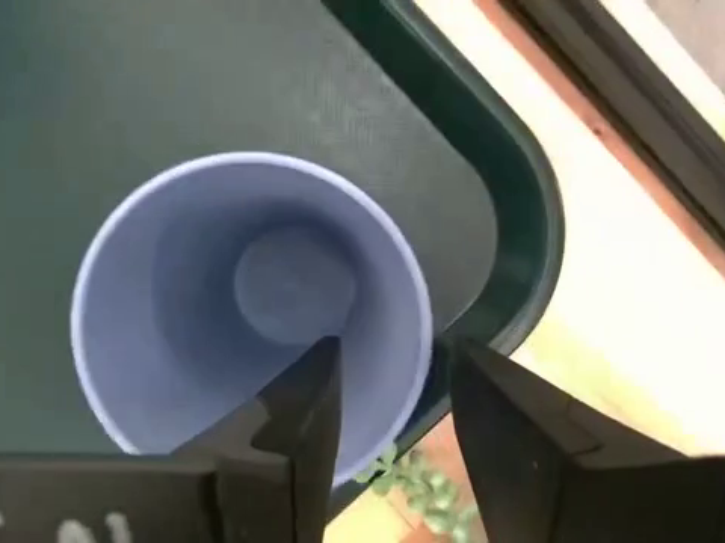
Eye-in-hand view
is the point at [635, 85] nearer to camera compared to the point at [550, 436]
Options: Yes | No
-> No
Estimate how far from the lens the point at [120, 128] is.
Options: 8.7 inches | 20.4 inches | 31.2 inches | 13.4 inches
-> 8.7 inches
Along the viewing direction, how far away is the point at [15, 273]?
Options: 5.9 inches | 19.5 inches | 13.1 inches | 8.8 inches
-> 8.8 inches
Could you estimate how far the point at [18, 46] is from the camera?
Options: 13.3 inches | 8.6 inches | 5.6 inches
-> 8.6 inches
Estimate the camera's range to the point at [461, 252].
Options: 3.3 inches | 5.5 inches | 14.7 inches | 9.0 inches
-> 9.0 inches
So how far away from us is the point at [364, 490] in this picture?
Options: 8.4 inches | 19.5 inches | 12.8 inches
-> 8.4 inches
